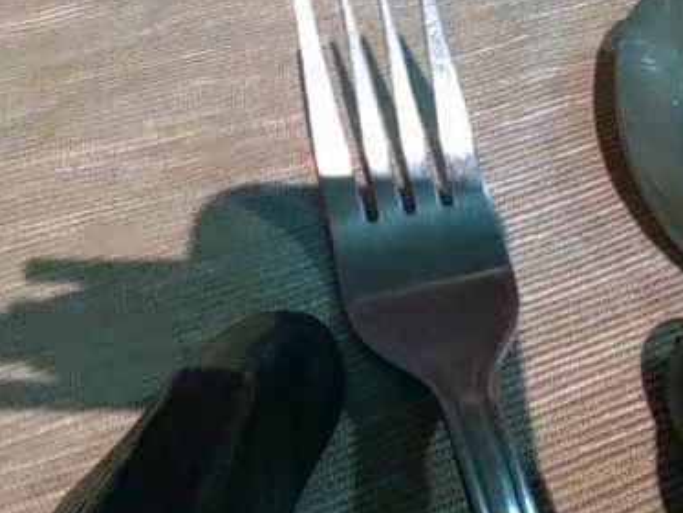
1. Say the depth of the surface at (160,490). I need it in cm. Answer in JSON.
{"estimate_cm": 6.8}
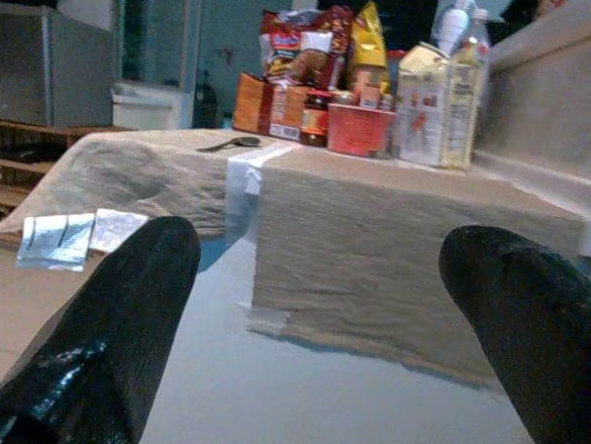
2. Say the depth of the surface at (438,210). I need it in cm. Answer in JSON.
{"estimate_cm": 41.0}
